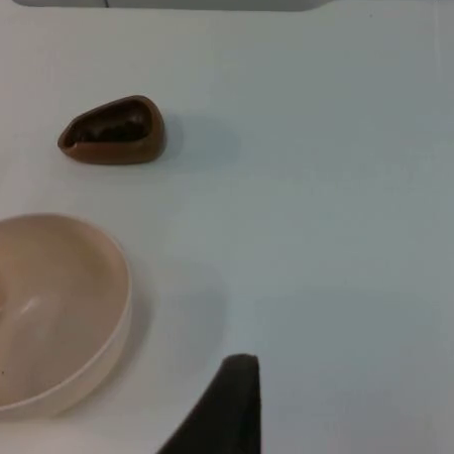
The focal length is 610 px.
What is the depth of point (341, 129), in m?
0.585
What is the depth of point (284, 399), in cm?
40.9
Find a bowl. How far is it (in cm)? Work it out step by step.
Position in the image: (47, 315)
Edge pixels: (47, 215), (47, 415)
Size in pixels = 415 - 215 = 200 px
Physical size ≈ 13.8 cm
Depth = focal length · physical size / size in pixels = 610 · 13.8 / 200 = 42.1 cm
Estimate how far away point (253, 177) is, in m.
0.548
